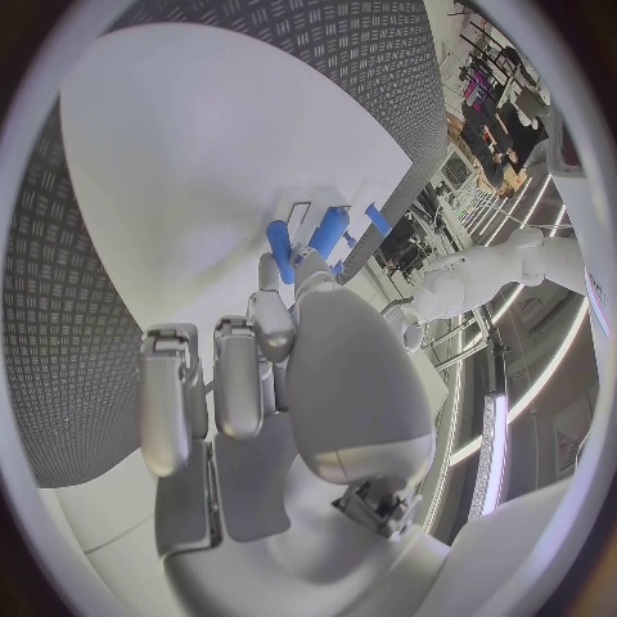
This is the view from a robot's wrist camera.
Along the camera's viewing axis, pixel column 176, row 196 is 6.4 cm out.
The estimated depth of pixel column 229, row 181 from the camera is 8.0 cm.
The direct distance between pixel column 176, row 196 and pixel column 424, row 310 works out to 43.8 cm.
